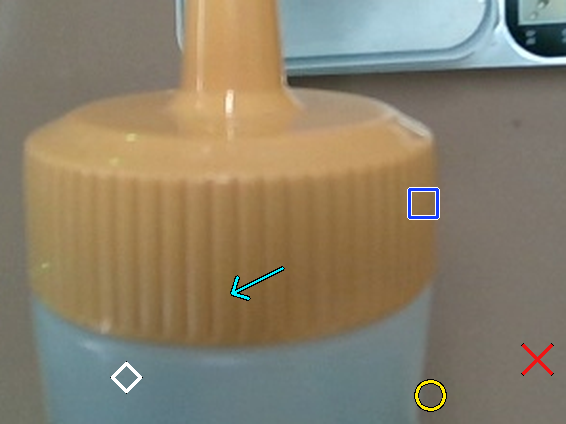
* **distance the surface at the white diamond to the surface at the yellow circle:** 6.8 centimeters.
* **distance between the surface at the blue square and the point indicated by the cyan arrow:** 7.0 centimeters.
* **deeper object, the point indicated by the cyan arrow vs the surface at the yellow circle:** The surface at the yellow circle.
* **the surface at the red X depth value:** 33.7 centimeters.
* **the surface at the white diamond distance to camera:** 9.2 centimeters.
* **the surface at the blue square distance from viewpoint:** 14.7 centimeters.
